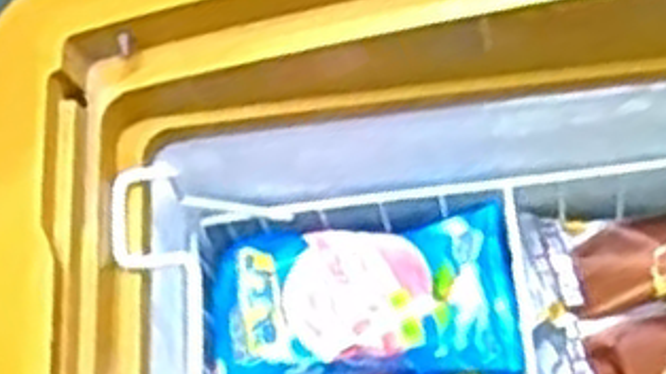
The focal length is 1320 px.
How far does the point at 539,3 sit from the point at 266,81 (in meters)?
0.143

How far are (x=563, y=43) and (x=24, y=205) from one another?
274 millimetres

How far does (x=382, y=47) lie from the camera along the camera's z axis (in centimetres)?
65.6

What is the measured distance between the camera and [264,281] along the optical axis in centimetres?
74.2

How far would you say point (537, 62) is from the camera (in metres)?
0.667

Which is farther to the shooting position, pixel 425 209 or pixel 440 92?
pixel 425 209

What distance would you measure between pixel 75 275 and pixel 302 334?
0.144 meters

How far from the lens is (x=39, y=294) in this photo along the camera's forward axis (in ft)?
2.095

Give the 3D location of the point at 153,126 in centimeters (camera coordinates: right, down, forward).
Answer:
(-9.2, -3.1, 69.2)

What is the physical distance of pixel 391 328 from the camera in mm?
733

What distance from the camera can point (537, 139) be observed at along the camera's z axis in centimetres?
71.4

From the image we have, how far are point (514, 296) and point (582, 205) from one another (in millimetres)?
77

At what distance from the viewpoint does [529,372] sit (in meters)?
0.764

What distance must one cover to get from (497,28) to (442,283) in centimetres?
16.4

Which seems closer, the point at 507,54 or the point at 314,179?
the point at 507,54

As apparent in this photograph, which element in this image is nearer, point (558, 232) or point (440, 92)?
point (440, 92)

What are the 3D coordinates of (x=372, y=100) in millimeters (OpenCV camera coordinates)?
(20, -44, 686)

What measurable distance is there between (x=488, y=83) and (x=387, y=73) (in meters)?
0.054

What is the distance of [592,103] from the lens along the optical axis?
0.691m

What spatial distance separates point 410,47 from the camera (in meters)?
0.657

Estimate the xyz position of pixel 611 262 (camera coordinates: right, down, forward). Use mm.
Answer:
(164, 45, 771)
